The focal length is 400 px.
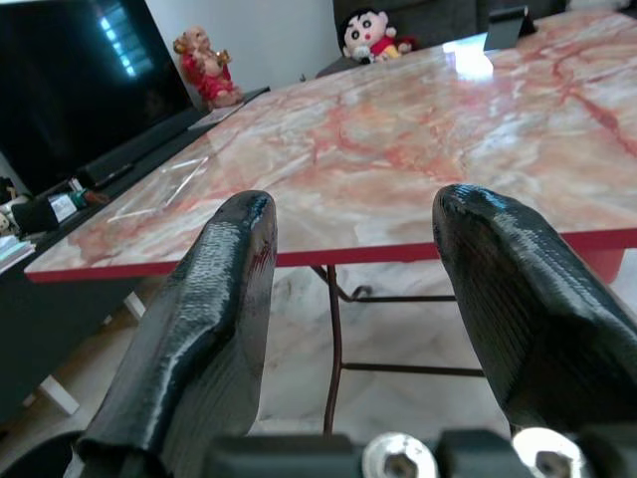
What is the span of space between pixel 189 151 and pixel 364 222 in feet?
1.95

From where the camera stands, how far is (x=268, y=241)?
8.5 centimetres

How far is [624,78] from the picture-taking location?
48.9 cm

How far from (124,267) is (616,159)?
51.5 centimetres

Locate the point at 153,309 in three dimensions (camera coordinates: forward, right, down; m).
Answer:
(0.059, -0.023, 0.011)

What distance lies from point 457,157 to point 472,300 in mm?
392

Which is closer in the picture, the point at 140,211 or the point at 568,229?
the point at 568,229

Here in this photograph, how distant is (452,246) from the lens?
3.40 inches

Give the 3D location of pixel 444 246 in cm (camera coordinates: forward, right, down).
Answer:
(9.3, 3.0, 0.3)

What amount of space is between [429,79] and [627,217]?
56.5cm

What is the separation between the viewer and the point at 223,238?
6.9cm

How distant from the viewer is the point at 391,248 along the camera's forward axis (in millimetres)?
341

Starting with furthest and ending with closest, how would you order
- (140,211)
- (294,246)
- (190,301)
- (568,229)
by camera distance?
(140,211), (294,246), (568,229), (190,301)

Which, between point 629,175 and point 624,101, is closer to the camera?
point 629,175

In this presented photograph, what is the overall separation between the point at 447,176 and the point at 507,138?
0.10 meters

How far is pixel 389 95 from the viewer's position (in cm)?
75.0

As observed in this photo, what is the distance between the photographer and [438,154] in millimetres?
461

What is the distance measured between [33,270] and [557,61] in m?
0.84

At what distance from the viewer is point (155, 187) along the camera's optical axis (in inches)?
27.96

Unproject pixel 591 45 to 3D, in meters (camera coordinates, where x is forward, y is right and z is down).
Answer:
(0.643, 0.447, -0.303)

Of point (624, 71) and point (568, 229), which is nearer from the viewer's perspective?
point (568, 229)

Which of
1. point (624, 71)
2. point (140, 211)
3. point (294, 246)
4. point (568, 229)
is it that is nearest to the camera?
point (568, 229)

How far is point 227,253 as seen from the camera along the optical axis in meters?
0.07
